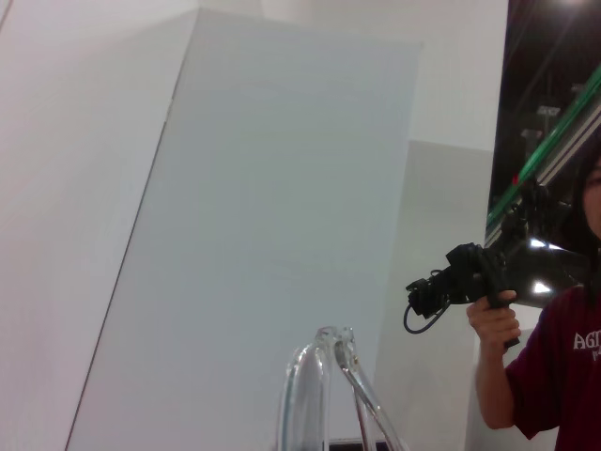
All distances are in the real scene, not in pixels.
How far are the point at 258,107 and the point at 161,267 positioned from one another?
0.285 m

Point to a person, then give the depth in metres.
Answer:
(554,358), 1.015 metres

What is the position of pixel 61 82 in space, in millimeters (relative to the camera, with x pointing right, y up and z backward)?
(-240, 150, -595)

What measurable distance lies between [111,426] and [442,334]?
4.949 ft

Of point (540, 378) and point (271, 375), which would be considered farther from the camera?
point (540, 378)

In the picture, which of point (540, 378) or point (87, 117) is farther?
point (540, 378)

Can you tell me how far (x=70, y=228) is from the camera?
0.657 metres

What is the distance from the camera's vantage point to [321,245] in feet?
2.702

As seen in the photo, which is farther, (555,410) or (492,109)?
(492,109)

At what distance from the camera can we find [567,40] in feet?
14.846

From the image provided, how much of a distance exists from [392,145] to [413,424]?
1353 millimetres

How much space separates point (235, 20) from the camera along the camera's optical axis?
0.926 meters

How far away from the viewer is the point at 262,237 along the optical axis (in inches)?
32.40

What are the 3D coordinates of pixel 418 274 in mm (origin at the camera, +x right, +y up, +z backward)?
(455, -173, -2099)

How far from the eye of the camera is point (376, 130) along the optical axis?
880 mm

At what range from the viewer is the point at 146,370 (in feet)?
2.509

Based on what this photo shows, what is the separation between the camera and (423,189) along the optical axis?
218.3 centimetres

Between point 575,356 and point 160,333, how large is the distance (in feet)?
2.271
